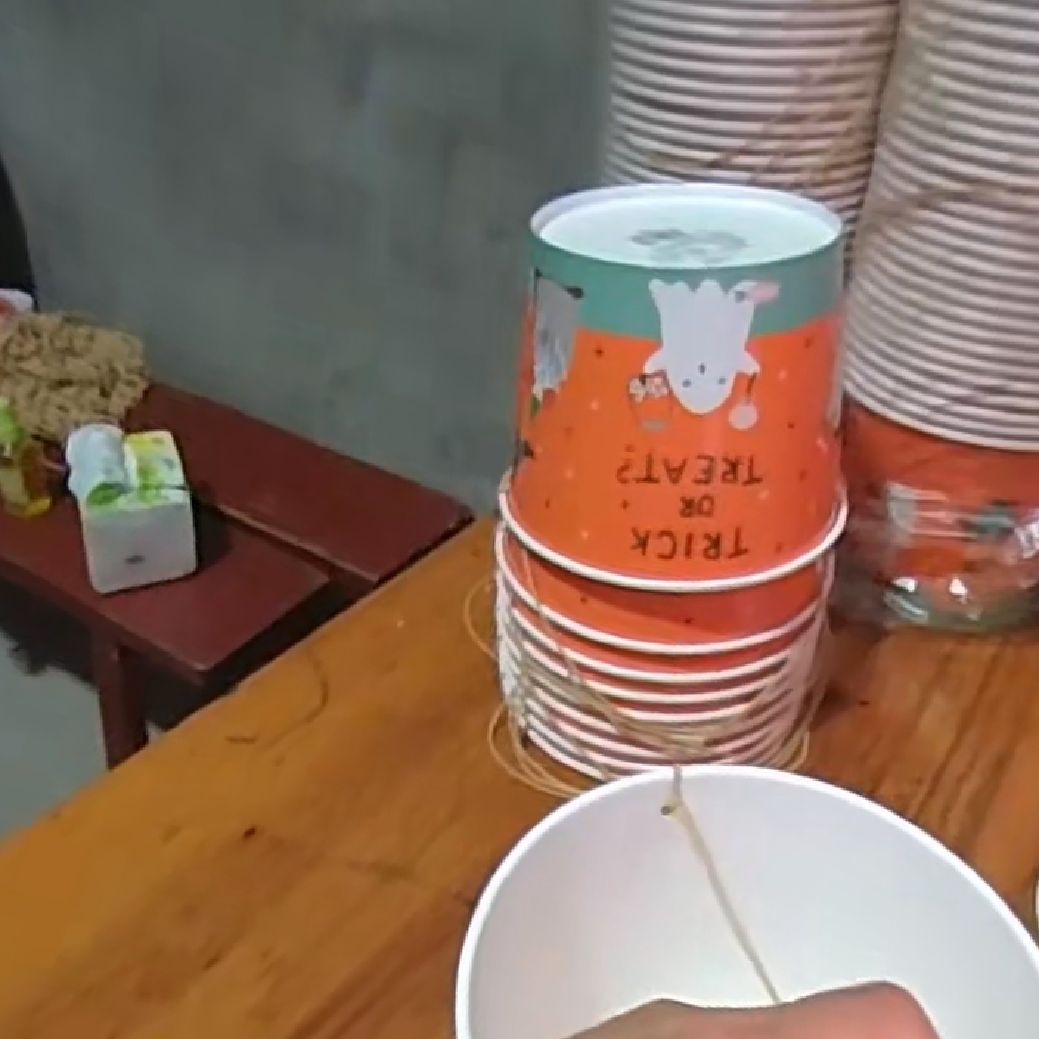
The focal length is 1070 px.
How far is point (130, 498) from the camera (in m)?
0.936
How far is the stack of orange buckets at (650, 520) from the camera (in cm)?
50.2
